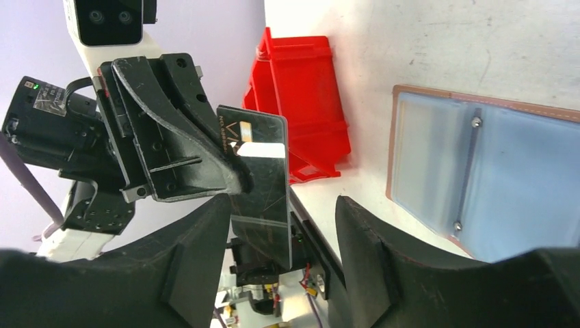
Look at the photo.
What's nearer the camera in this picture, the tray at [301, 102] or the spot at [62, 119]?
the spot at [62, 119]
Which of the spot at [310, 24] and the spot at [496, 277] is at the front, depth-wise?
the spot at [496, 277]
Straight-line distance, the tray at [301, 102] to the spot at [496, 277], in inches?
12.0 inches
Depth reading at the spot at [533, 104], in inches?
5.9 inches
